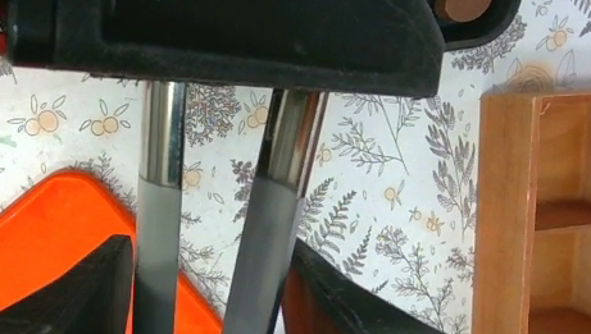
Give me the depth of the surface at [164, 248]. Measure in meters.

0.112 meters

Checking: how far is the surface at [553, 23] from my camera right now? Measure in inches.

16.7 inches

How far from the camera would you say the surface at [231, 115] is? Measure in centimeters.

35.0 centimeters

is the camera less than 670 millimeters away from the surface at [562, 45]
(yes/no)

yes

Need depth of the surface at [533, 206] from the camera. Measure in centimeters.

37.9 centimeters

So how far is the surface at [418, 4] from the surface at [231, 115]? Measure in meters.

0.247 meters

